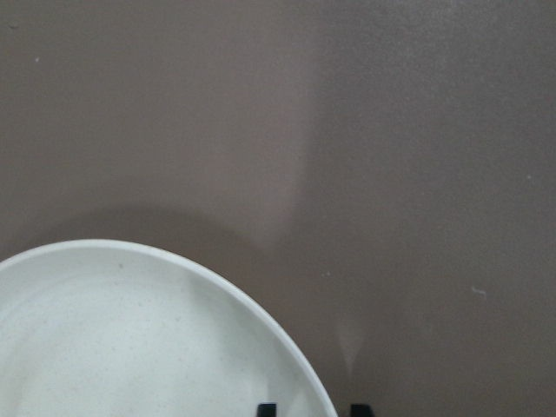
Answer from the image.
So which is further, the surface at (508, 314) or the surface at (123, 241)?

The surface at (123, 241), by depth.

What distance separates the surface at (190, 162) from the surface at (350, 28) (inches)?

Straight line: 3.4 inches.

How far away does the surface at (370, 109) sit from the point where this was shot (inches)?

Estimated at 6.4 inches.

Kindly provide the distance between the surface at (123, 241) and the surface at (508, 314). (Unit: inches)

It's about 6.4 inches.

